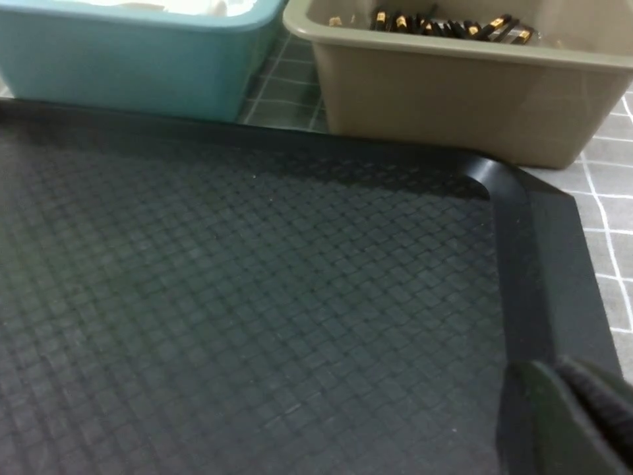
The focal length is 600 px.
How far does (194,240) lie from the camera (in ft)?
1.110

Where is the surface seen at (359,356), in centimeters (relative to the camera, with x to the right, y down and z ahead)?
(2.0, 5.6, 27.8)

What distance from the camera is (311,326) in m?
0.292

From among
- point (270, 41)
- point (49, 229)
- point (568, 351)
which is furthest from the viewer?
point (270, 41)

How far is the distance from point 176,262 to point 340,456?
141 millimetres

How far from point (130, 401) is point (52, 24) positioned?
24.1 centimetres

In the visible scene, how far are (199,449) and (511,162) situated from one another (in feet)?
0.889

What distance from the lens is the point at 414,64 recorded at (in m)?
0.338

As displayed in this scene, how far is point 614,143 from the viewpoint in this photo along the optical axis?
0.437 metres

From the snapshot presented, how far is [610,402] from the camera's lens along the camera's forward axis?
0.091 m

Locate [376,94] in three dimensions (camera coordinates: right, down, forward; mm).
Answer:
(36, -87, 364)

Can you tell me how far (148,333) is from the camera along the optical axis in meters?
0.286

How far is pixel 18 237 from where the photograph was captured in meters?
0.333

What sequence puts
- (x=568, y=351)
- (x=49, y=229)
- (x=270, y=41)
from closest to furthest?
(x=568, y=351) < (x=49, y=229) < (x=270, y=41)

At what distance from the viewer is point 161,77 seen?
1.279 ft

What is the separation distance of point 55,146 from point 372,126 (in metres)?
0.211

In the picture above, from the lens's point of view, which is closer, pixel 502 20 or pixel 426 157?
pixel 426 157

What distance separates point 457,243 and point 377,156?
0.086m

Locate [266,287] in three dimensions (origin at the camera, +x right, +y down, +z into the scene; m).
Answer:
(-0.026, 0.026, 0.311)

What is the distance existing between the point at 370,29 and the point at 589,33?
19.3 centimetres

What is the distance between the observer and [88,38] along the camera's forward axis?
1.224ft

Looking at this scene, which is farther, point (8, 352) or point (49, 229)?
point (49, 229)
